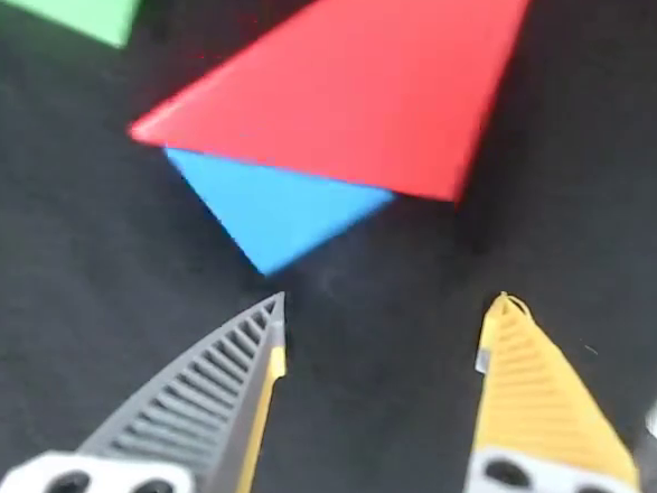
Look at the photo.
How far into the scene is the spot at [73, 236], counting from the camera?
~11.3 cm
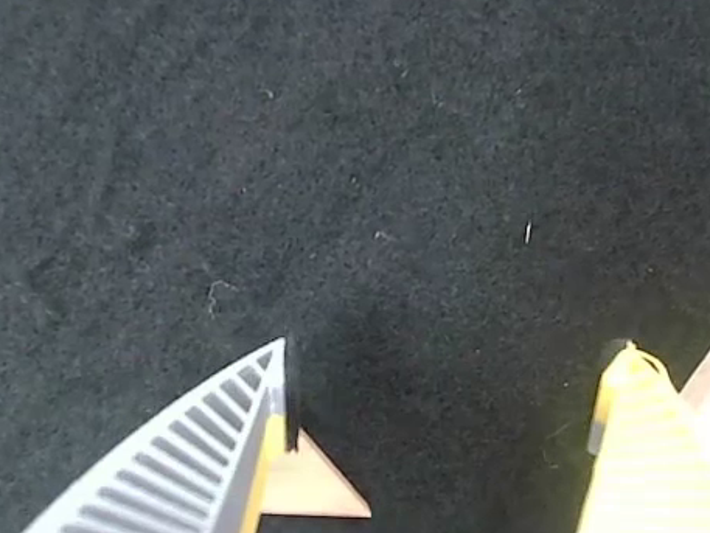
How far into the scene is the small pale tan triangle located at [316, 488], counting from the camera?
~14.6 cm
